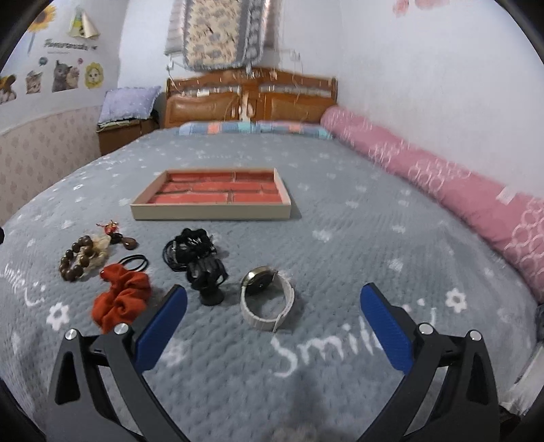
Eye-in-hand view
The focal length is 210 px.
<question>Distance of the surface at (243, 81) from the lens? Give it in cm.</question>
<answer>around 176.4 cm</answer>
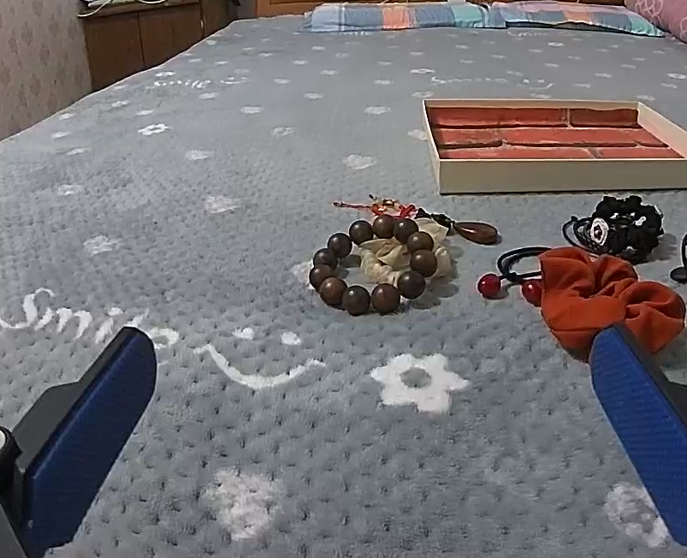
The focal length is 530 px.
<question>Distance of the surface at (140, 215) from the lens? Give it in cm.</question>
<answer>around 48.8 cm</answer>
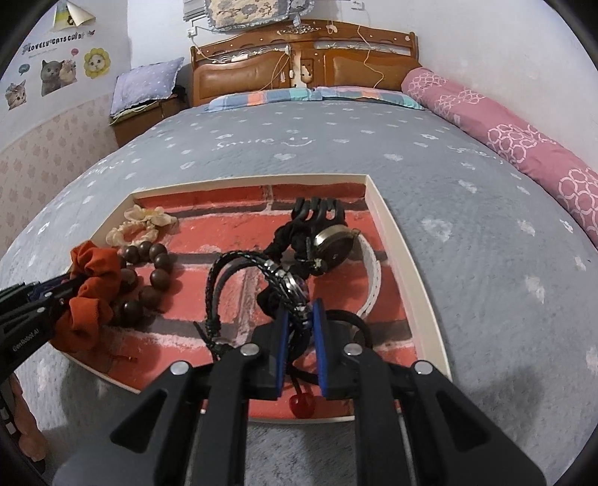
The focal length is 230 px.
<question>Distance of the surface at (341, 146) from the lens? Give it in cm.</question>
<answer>around 44.0 cm</answer>
